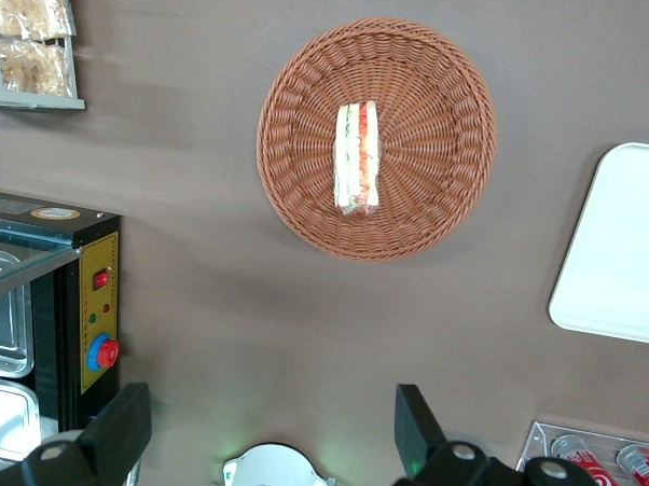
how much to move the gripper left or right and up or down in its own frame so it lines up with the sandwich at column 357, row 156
Right: 0.074 m and up: 0.113 m.

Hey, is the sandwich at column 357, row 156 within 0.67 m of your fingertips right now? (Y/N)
Y.

